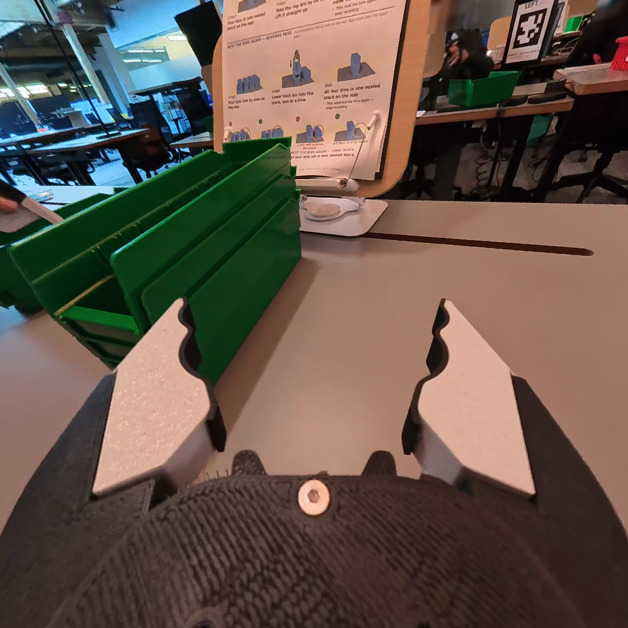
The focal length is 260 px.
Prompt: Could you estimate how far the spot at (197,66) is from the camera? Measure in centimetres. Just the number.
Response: 496.8

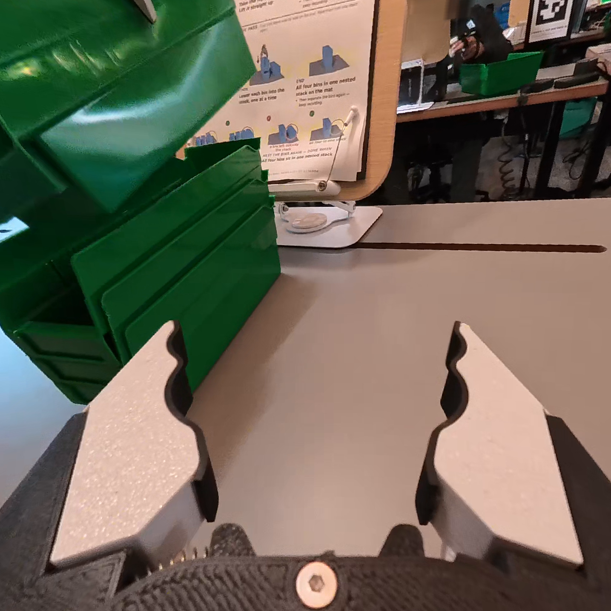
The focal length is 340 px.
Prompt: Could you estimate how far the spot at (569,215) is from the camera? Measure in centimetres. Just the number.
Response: 48.3

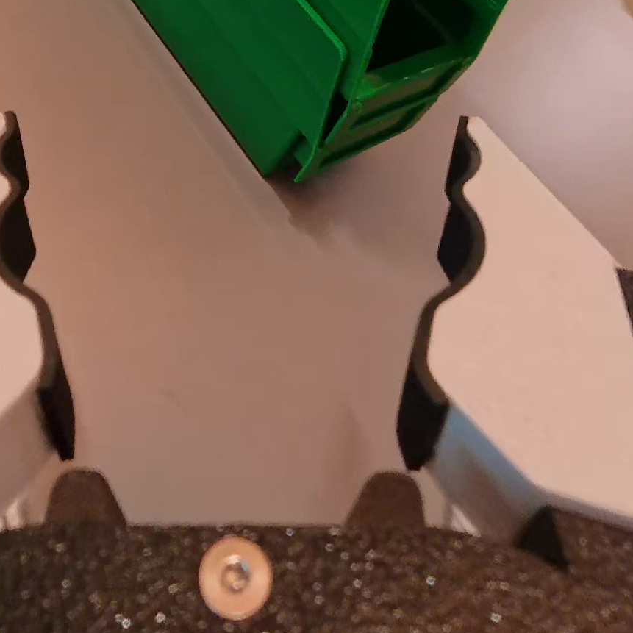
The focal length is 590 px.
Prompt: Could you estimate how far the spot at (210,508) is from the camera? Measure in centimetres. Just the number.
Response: 24.0

